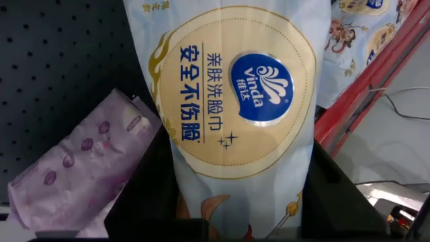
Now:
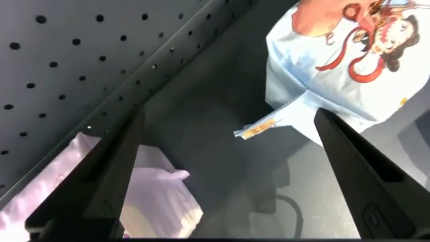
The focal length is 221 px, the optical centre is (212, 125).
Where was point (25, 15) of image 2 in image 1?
[96, 43]
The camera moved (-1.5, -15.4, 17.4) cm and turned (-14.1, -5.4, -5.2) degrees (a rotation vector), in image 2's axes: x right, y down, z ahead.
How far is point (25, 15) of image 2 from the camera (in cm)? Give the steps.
Same point in image 1: (96, 43)
Lens distortion: small
Without the rotation = (96, 43) rotated by (14.1, 5.4, 5.2) degrees = (119, -32)
Disparity in x = 119 - 25 = 94 px
Pixels from centre = 119 - 212 = -93 px
Depth = (focal length * move right - pixels from centre * move ahead) / disparity = (221 * (-1.5) - (-93) * 17.4) / 94 = (-331.5 - (-1618.2)) / 94 = 1286.7 / 94 = 13.7 cm
